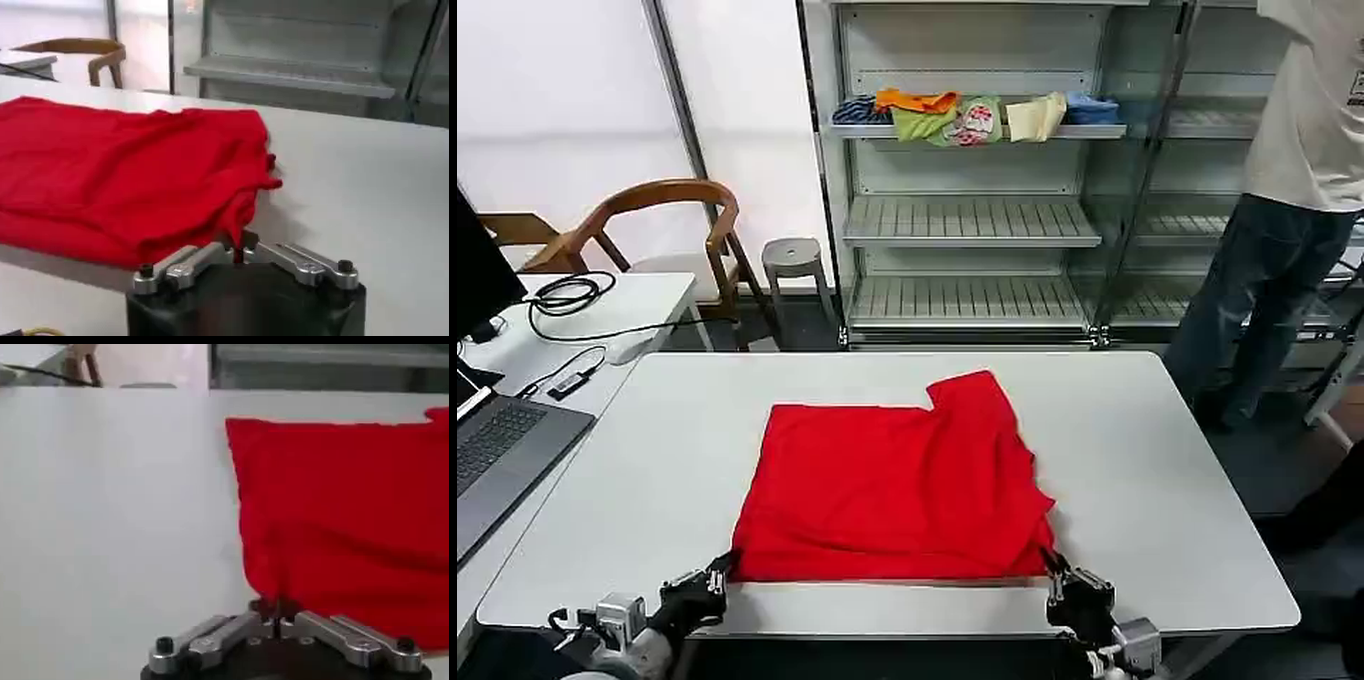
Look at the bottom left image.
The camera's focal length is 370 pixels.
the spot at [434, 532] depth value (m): 0.283
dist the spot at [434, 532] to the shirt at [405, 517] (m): 0.026
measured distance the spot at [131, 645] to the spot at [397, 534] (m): 0.210
